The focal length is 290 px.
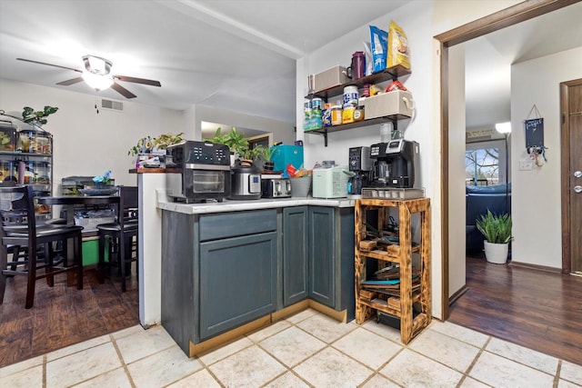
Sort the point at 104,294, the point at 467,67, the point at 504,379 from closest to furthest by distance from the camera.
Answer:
the point at 504,379
the point at 104,294
the point at 467,67

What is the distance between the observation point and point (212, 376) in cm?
151

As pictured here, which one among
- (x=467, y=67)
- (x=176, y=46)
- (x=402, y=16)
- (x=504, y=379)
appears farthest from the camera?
(x=467, y=67)

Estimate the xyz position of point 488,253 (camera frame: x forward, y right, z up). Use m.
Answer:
(3.61, 2.47, -0.74)

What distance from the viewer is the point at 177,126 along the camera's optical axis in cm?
570

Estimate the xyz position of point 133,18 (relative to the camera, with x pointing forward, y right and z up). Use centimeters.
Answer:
(259, -141, 157)

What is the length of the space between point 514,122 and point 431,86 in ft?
7.10

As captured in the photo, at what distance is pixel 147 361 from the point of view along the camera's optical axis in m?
1.64

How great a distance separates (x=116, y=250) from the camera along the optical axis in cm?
335

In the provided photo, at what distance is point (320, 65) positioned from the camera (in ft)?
9.59

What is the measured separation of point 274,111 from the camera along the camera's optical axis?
6023 millimetres

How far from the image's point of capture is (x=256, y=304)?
1.90 metres

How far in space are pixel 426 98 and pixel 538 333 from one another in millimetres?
1734

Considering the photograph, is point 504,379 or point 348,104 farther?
point 348,104

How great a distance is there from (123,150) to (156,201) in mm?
3718

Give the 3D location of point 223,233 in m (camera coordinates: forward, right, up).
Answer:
(1.72, -0.40, -0.24)

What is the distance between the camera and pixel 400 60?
208 cm

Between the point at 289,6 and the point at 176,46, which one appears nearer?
the point at 289,6

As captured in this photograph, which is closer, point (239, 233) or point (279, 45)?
point (239, 233)

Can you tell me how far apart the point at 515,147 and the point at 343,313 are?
3046mm

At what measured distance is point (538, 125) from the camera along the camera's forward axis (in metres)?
3.26

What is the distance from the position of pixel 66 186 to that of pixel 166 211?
3437 mm

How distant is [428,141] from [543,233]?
7.64 feet
